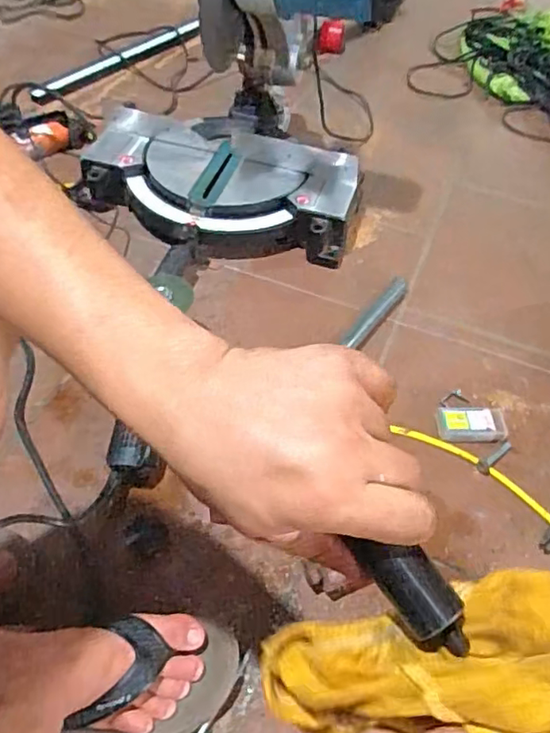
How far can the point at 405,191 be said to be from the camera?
1148 mm

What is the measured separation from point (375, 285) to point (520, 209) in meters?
0.38

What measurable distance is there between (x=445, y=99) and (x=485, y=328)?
78.5 cm

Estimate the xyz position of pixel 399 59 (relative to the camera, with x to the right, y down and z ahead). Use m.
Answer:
(0.320, -0.783, 1.507)

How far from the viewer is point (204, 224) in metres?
0.96

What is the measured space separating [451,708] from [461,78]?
1556 mm

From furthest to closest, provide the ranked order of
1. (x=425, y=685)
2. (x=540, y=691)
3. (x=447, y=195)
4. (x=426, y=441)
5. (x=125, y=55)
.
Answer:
(x=125, y=55) → (x=447, y=195) → (x=426, y=441) → (x=425, y=685) → (x=540, y=691)

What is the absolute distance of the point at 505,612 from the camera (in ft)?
0.91

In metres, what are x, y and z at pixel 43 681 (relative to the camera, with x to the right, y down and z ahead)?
(-0.182, 0.248, 0.446)

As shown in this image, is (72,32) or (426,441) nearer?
(426,441)

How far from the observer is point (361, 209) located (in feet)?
3.54

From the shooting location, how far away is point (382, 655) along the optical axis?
288 mm

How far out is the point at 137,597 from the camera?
2.071 feet

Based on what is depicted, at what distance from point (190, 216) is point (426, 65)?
3.031ft

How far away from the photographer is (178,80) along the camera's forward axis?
136.9cm

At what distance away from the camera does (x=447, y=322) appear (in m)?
0.92

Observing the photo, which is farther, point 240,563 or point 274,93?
point 274,93

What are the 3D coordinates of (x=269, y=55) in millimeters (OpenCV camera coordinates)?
(-8, -531, 1019)

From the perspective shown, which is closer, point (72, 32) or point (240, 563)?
point (240, 563)

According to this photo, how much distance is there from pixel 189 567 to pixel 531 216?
0.92 metres

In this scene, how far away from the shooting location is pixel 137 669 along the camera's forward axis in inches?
20.33

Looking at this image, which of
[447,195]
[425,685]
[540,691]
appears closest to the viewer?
[540,691]

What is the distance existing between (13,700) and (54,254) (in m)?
0.36
